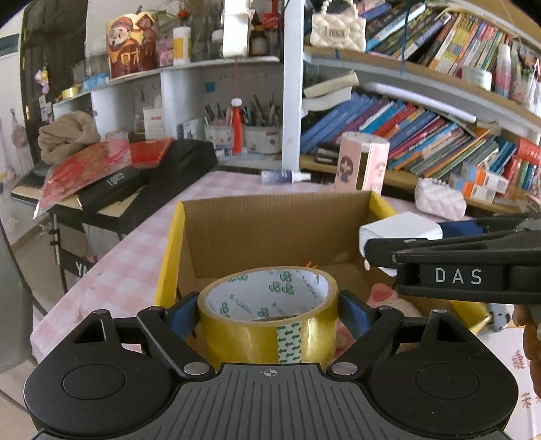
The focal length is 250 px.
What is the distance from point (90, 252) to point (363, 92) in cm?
148.2

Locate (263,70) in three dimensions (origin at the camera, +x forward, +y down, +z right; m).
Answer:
(0.739, -0.561, -0.030)

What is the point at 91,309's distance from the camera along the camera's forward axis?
0.266m

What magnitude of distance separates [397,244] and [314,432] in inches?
4.63

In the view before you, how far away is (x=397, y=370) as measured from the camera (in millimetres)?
54

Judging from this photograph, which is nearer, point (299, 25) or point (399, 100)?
point (299, 25)

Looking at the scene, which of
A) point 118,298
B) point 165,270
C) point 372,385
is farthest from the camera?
point 118,298

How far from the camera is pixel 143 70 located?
63.0 cm

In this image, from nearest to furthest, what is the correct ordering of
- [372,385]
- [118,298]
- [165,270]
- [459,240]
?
[372,385] → [459,240] → [165,270] → [118,298]

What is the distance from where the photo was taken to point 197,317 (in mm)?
123

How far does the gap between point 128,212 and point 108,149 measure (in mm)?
377

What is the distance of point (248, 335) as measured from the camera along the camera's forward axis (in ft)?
0.321

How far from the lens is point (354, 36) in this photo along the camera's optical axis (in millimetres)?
395

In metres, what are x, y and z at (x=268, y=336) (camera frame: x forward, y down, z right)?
(0.097, 0.042, -0.001)

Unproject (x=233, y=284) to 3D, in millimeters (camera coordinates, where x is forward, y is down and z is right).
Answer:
(153, 31, -24)

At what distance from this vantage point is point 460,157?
51.4cm

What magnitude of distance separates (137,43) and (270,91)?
1.626 ft

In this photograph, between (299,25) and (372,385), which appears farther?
(299,25)

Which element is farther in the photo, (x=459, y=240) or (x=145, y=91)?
(x=145, y=91)

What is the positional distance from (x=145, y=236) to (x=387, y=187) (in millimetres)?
564

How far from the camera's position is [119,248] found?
37.8 cm

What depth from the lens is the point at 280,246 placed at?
0.317 m

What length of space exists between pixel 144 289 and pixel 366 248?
0.938 ft
